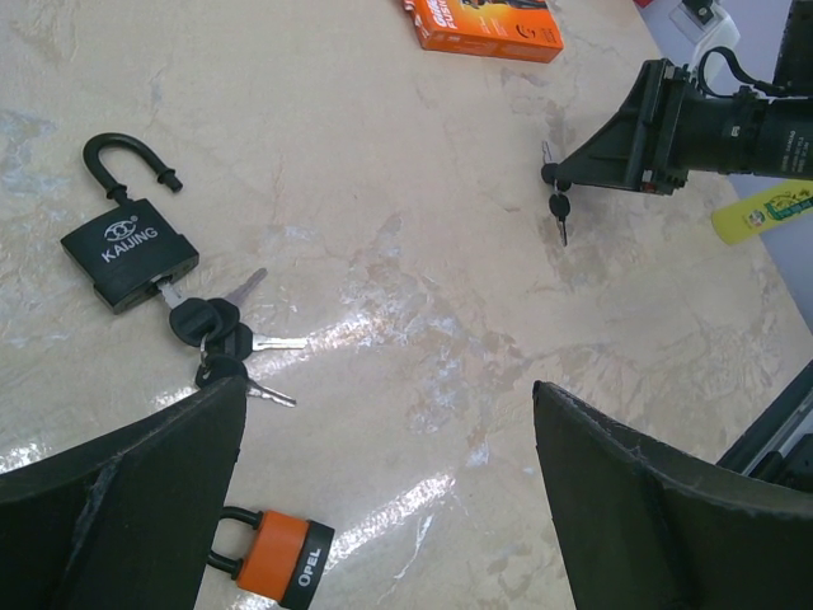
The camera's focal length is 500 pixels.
On which side, left or right, of the fingers is the black padlock at (131, 248)? Answer in a sentence. In this image, the black padlock at (131, 248) sits on the gripper's left.
What direction, left or right, puts the gripper in line with the orange padlock at (282, 564)? Answer in a sentence. From the hand's current position, the orange padlock at (282, 564) is to the left.
Along the gripper's forward direction, how far do the fingertips have left to the black padlock at (131, 248)? Answer in a sentence. To be level with the black padlock at (131, 248), the gripper must still advance 5.1 inches.
